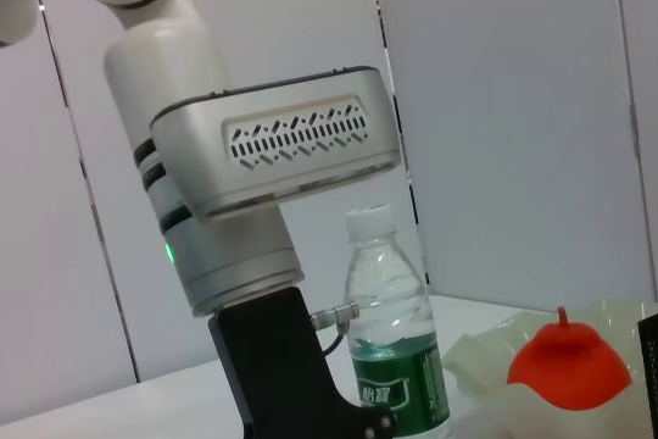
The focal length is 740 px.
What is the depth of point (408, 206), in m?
1.044
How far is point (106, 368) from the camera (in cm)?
87.0
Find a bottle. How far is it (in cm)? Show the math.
Position in the image: (391, 343)
Edges: (348, 348), (435, 332)
Apparent span = √((435 − 348)² + (348 − 332)²) = 88 px
Real span ≈ 5.9 cm
Distance from the camera = focal length × real span ÷ apparent span = 740 × 5.9 ÷ 88 = 49.6 cm
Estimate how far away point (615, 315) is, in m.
0.605
